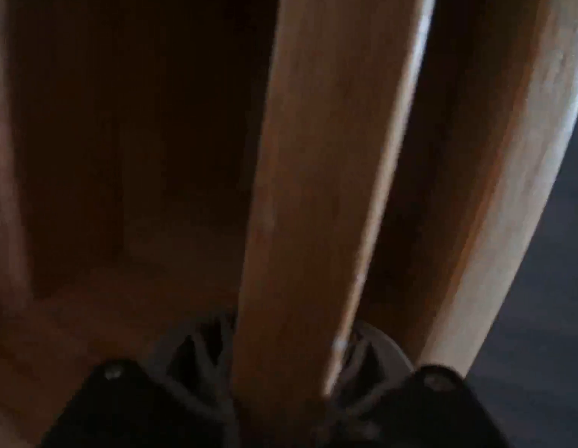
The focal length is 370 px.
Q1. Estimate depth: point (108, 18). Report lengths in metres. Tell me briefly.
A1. 0.18 m.

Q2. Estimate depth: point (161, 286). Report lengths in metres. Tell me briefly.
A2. 0.23 m.

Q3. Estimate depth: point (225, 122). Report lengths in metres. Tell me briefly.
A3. 0.35 m.

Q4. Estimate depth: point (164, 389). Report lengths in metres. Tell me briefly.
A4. 0.07 m.

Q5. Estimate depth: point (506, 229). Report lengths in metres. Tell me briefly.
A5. 0.08 m.

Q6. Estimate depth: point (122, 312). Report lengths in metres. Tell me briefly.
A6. 0.21 m.

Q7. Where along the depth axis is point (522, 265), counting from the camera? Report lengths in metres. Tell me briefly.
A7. I'd estimate 0.88 m.

